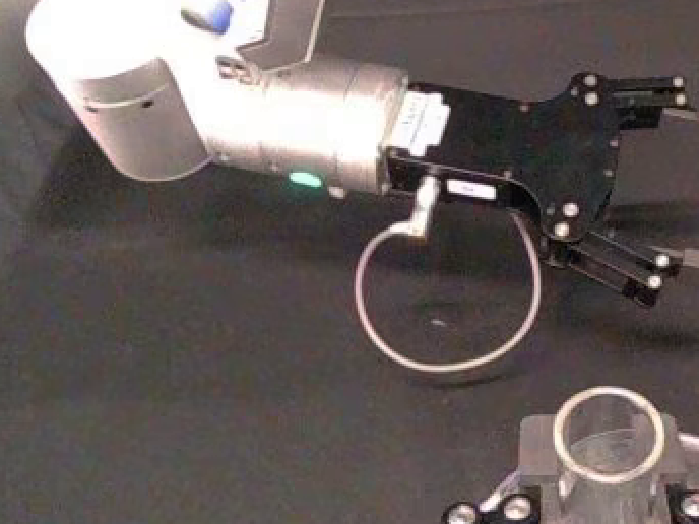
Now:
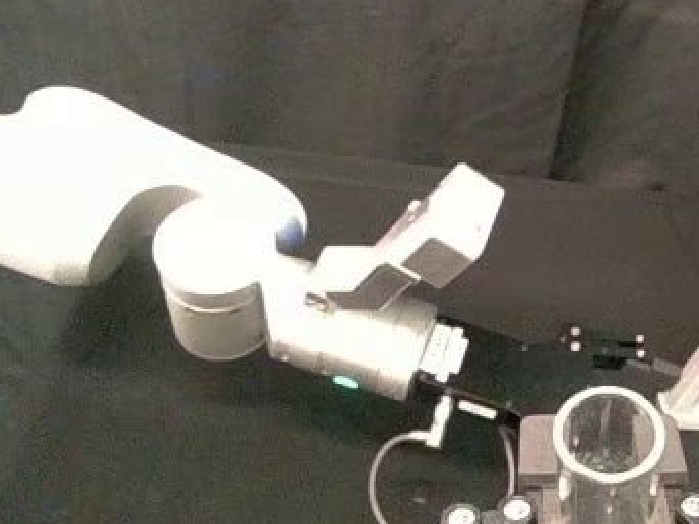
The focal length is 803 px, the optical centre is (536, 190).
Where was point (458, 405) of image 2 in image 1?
[445, 185]
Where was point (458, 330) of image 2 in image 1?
[435, 95]
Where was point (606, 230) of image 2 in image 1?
[653, 24]
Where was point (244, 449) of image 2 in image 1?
[233, 292]
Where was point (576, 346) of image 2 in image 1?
[592, 98]
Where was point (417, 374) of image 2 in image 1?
[386, 152]
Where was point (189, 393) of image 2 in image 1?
[171, 241]
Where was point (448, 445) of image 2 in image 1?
[472, 261]
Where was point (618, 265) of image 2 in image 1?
[670, 56]
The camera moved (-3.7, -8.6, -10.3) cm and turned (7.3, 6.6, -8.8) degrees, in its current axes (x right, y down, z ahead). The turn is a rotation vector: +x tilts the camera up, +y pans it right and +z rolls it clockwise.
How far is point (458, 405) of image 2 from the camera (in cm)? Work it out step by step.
Match in image 1: (445, 185)
Lens distortion: small
With the camera's turn undone = (445, 185) rotated by (-7.3, -6.6, 8.8) degrees = (343, 267)
Disparity in y = 267 - 405 = -138 px
Pixels from centre = 267 - 190 = 77 px
Depth = (focal length * move down - pixels from centre * move ahead) / disparity = (803 * (-8.6) - 77 * (-10.3)) / (-138) = (-6905.8 - (-793.1)) / (-138) = -6112.7 / (-138) = 44.3 cm
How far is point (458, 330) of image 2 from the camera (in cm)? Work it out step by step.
Match in image 1: (435, 95)
Lens distortion: small
With the camera's turn undone = (435, 95) rotated by (-7.3, -6.6, 8.8) degrees = (349, 175)
Disparity in y = 175 - 330 = -155 px
Pixels from centre = 175 - 190 = -15 px
Depth = (focal length * move down - pixels from centre * move ahead) / disparity = (803 * (-8.6) - (-15) * (-10.3)) / (-155) = (-6905.8 - 154.5) / (-155) = -7060.3 / (-155) = 45.6 cm
